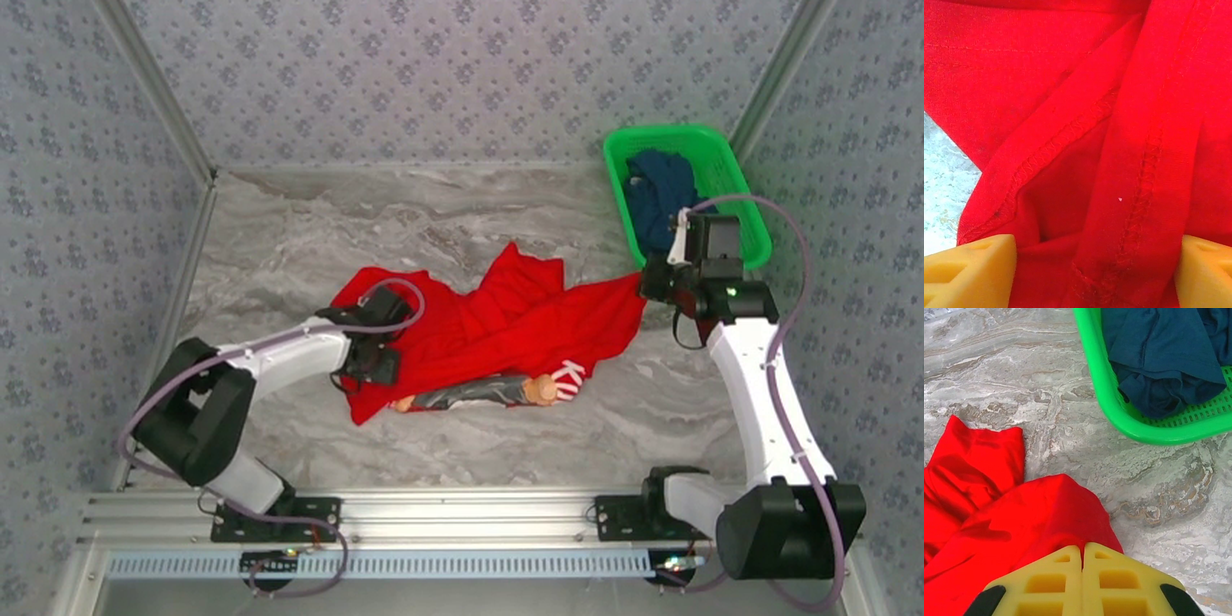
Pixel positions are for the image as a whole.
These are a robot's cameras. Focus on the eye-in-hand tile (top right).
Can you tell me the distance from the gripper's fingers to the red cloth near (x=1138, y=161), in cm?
4

